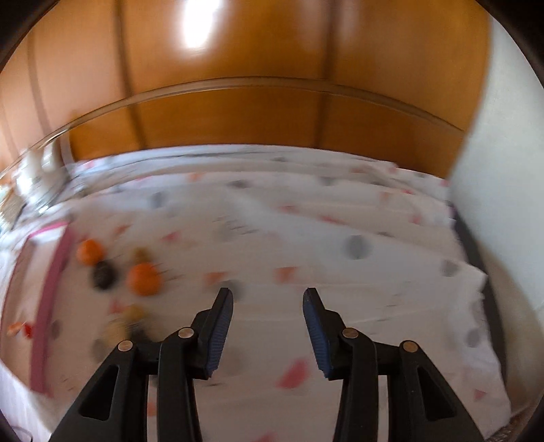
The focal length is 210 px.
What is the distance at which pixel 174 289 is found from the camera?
0.745 feet

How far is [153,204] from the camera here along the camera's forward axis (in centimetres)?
30.8

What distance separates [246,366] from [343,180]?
0.929 feet

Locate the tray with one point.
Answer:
(51, 299)

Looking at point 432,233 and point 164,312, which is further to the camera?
point 432,233

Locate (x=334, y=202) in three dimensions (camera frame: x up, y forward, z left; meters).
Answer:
(0.053, 0.303, -0.101)

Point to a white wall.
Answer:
[492, 170]

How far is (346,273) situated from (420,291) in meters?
0.11

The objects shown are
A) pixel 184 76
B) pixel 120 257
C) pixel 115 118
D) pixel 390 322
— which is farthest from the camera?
pixel 115 118

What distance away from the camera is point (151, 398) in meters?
0.14

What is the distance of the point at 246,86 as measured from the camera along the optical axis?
29.6 cm

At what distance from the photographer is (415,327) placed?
0.19 meters

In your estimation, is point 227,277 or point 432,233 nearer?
point 227,277

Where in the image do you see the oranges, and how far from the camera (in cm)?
(144, 279), 20.2 cm

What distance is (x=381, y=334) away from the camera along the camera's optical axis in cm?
19.2

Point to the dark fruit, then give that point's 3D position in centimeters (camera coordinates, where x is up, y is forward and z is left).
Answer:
[102,275], at (-4.9, 20.6, 21.3)

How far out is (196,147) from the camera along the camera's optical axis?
378 millimetres

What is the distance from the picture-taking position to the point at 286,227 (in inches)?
10.62

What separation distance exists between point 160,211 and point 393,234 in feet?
1.21

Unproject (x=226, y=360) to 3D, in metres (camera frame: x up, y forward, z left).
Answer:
(-0.123, 0.180, 0.041)
